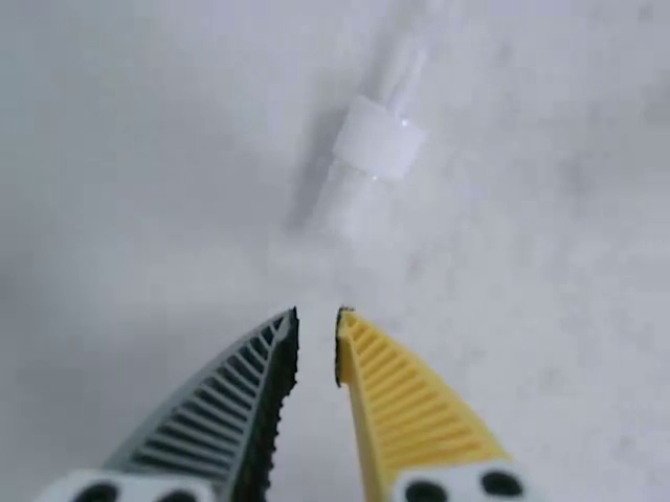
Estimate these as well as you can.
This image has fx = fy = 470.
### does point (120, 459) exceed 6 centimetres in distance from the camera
yep

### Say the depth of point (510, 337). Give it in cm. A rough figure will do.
17

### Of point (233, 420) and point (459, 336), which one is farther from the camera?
point (459, 336)

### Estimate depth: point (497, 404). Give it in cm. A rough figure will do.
18

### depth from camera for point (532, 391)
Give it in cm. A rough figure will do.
17

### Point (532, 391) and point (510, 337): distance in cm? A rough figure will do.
2

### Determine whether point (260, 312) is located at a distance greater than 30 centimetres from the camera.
nope

